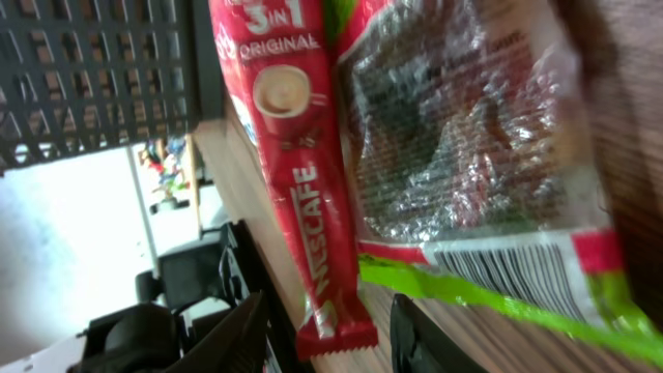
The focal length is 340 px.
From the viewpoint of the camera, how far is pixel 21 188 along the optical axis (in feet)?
6.917

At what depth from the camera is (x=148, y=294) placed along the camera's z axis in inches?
107.27

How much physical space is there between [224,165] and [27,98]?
229 mm

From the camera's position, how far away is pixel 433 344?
0.064m

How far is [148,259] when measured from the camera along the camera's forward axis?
2.811 metres

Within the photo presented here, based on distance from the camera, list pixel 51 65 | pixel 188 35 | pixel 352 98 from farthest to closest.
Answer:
pixel 188 35 > pixel 51 65 > pixel 352 98

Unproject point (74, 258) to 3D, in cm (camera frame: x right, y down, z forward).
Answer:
(-191.4, 55.0, 250.4)

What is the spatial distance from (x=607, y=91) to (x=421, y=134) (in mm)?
42

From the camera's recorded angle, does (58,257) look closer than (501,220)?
No

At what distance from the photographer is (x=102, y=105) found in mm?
354

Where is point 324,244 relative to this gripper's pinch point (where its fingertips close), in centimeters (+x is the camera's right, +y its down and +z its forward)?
(-0.1, -1.3, 3.0)

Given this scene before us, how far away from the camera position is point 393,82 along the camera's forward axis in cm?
9.5

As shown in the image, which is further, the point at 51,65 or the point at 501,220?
the point at 51,65

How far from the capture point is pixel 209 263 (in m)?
2.821

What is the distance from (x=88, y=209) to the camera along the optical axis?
2.383m

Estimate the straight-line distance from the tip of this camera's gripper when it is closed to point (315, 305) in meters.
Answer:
0.034

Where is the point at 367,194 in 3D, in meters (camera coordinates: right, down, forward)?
(0.013, 0.003, 0.114)

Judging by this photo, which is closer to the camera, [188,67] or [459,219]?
[459,219]

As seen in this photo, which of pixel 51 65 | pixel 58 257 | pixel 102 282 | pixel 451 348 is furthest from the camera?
pixel 102 282

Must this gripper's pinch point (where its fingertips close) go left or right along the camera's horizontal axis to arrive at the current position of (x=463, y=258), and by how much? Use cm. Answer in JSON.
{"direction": "right", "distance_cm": 3.6}

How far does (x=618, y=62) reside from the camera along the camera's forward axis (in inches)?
2.84

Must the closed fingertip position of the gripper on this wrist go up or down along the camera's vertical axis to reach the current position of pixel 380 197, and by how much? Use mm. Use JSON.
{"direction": "up", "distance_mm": 31}

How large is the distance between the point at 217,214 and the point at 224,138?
7.224 ft

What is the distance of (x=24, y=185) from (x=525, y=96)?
2.836 metres

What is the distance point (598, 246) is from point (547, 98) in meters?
0.033

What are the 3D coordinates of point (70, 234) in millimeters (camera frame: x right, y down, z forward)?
(-1863, 356, 2408)

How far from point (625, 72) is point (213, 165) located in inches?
22.53
